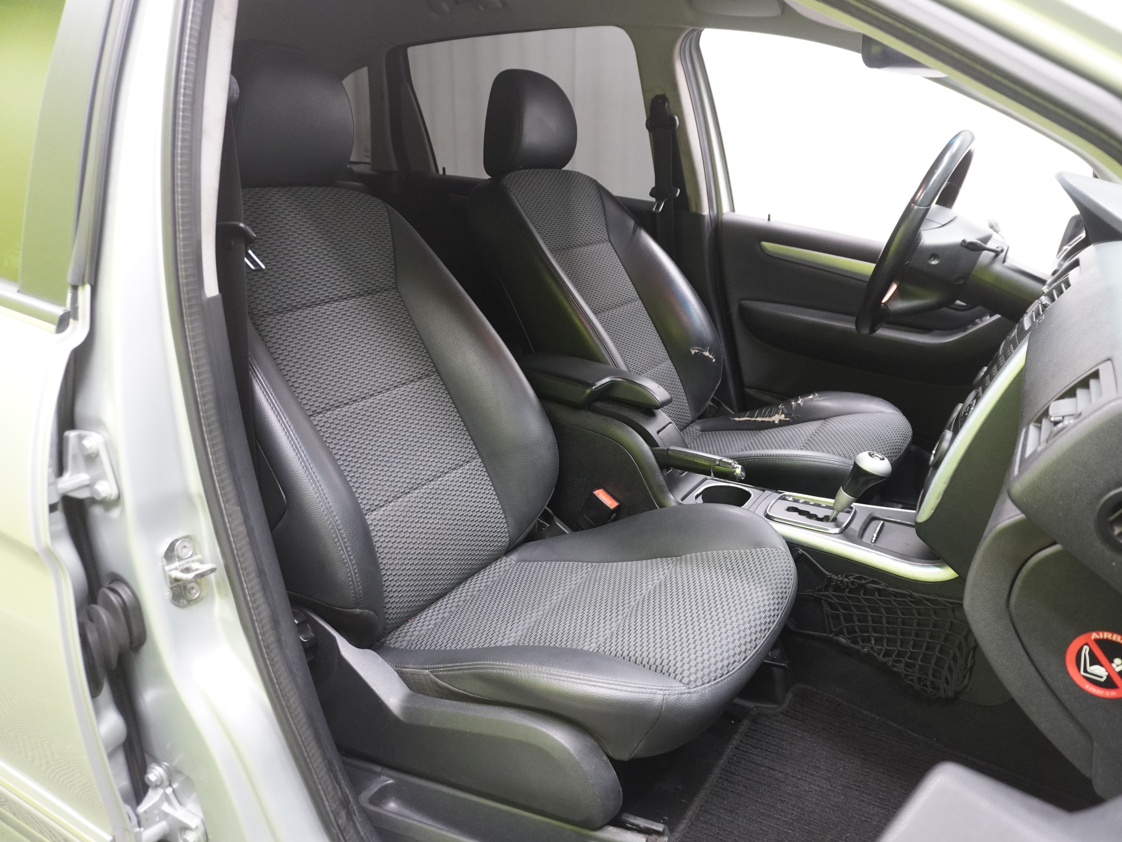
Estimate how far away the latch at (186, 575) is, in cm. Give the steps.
Endpoints: (185, 535), (185, 606)
Real size ≈ 6.7 cm
Apparent size = 606 - 535 = 71 px
Focal length ≈ 850 px
Distance from the camera = focal length · real size / apparent size = 850 · 6.7 / 71 = 80.2 cm
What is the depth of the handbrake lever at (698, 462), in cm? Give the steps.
Endpoints: (653, 453), (744, 471)
Real size ≈ 15.6 cm
Apparent size = √((744 - 653)² + (471 - 453)²) = 93 px
Distance from the camera = focal length · real size / apparent size = 850 · 15.6 / 93 = 142.6 cm
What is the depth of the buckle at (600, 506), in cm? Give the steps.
Endpoints: (604, 489), (583, 529)
Real size ≈ 7.7 cm
Apparent size = √((604 - 583)² + (529 - 489)²) = 45 px
Distance from the camera = focal length · real size / apparent size = 850 · 7.7 / 45 = 145.4 cm
